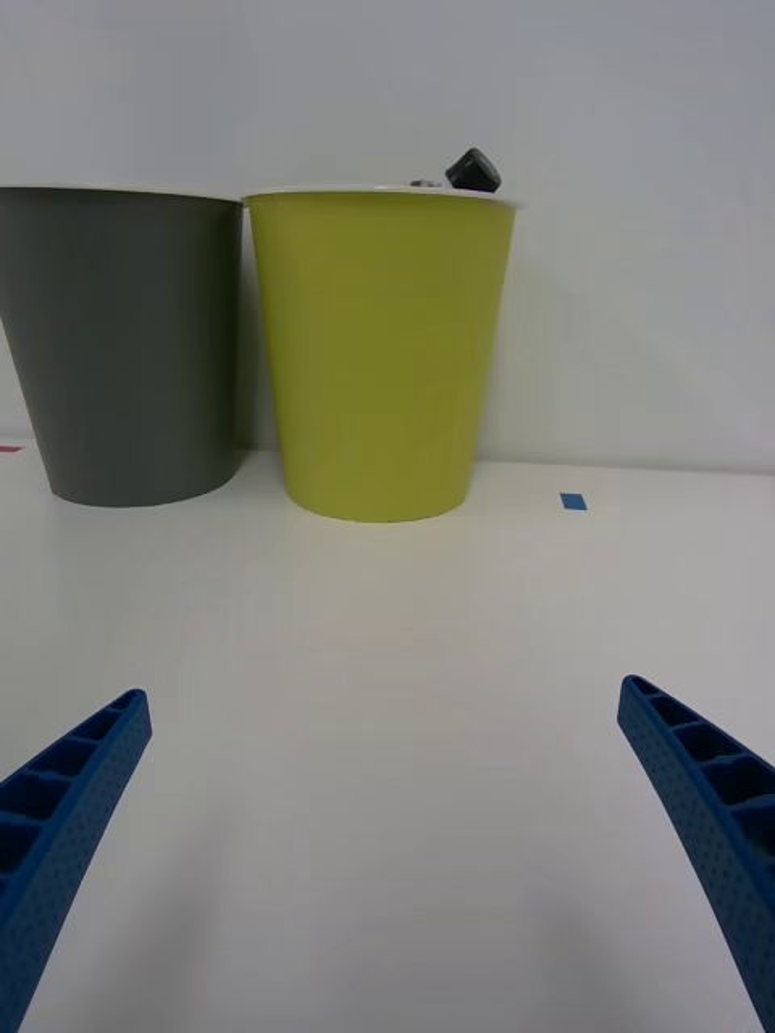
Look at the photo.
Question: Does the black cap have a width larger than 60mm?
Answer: Nope.

